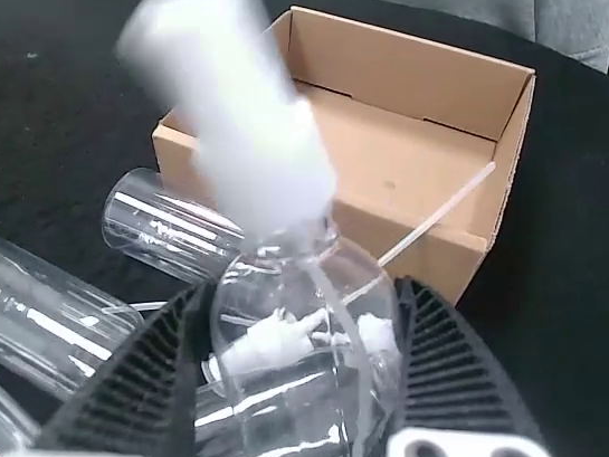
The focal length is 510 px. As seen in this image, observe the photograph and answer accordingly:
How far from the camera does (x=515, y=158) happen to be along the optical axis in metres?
0.24

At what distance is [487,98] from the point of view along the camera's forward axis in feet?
1.04

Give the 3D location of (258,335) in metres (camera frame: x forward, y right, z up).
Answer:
(0.107, -0.010, -0.023)

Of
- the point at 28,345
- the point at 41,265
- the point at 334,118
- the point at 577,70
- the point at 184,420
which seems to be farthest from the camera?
the point at 577,70

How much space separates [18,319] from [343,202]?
0.15m

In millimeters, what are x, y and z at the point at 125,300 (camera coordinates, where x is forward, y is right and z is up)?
(232, -83, -33)

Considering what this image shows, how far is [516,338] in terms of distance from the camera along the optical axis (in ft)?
0.77

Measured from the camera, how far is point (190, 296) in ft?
0.38

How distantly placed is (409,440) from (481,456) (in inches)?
0.40

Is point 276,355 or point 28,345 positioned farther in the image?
point 28,345

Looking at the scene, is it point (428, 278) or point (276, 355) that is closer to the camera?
point (276, 355)

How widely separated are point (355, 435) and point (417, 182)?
212 millimetres

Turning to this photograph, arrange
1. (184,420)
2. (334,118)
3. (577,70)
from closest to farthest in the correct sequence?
(184,420) < (334,118) < (577,70)

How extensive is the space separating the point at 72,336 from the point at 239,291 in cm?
13.6

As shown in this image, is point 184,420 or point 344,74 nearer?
point 184,420

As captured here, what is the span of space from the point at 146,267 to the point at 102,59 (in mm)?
204

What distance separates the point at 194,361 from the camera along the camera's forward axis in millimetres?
106

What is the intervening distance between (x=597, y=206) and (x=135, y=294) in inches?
10.08

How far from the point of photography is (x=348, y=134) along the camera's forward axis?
32.7 centimetres

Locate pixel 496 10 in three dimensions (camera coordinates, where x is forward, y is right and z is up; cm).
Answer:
(41.0, 15.2, 17.3)

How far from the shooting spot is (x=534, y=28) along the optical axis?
40.7 centimetres

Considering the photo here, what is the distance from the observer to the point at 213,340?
113mm

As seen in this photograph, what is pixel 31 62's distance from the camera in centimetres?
36.2
